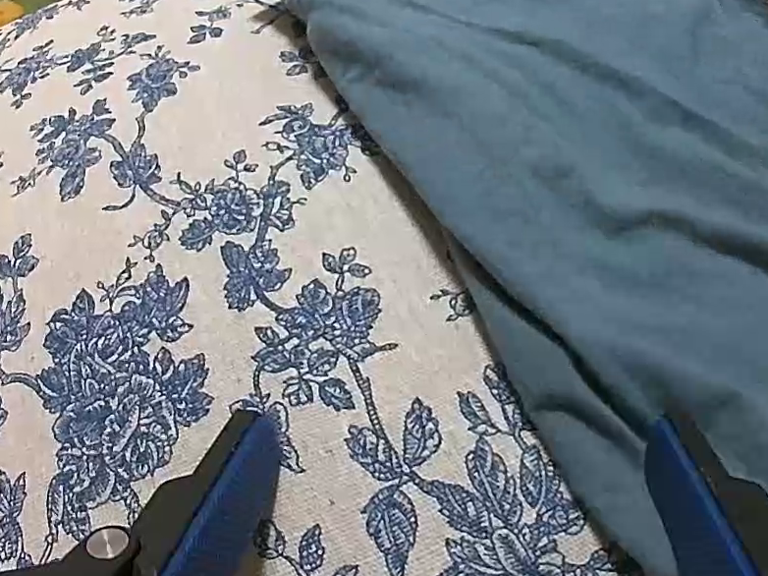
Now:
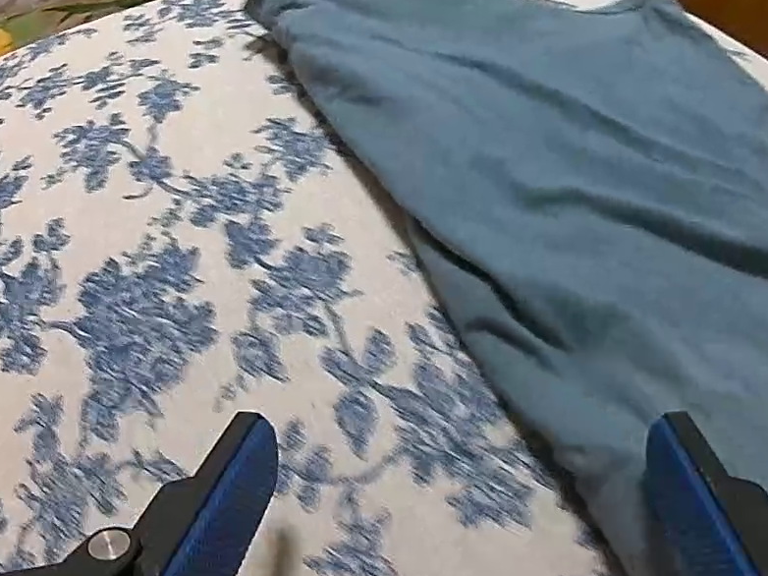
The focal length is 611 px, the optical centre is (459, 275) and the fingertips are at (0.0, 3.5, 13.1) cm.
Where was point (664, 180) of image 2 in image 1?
[759, 195]
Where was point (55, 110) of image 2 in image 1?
[35, 96]
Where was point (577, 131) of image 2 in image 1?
[652, 126]
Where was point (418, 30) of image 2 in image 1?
out of view
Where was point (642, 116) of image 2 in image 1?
[725, 111]
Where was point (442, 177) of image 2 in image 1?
[490, 185]
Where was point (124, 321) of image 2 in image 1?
[96, 378]
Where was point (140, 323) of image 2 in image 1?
[116, 382]
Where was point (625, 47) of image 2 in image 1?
[696, 26]
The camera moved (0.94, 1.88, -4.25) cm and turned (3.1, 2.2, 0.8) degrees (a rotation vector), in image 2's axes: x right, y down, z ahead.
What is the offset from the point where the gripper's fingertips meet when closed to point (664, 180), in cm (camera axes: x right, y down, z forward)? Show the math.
Same point in image 1: (759, 195)
Lens distortion: too large to triangulate
Depth ≈ 20.9 cm
Right of the camera ≈ 7.4 cm
Down from the camera ≈ -3.4 cm
Offset = (right, down, depth) − fingertips = (7.4, -3.4, 20.9) − (0.0, 3.5, 13.1) = (7.4, -6.9, 7.8) cm
If I closed now, would that point be between the fingertips? no
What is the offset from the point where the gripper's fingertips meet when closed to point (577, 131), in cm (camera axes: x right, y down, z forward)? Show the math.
Same point in image 1: (652, 126)
Lens distortion: too large to triangulate
Depth ≈ 22.7 cm
Right of the camera ≈ 4.6 cm
Down from the camera ≈ -5.5 cm
Offset = (right, down, depth) − fingertips = (4.6, -5.5, 22.7) − (0.0, 3.5, 13.1) = (4.6, -9.0, 9.6) cm
If I closed now, would that point be between the fingertips? no
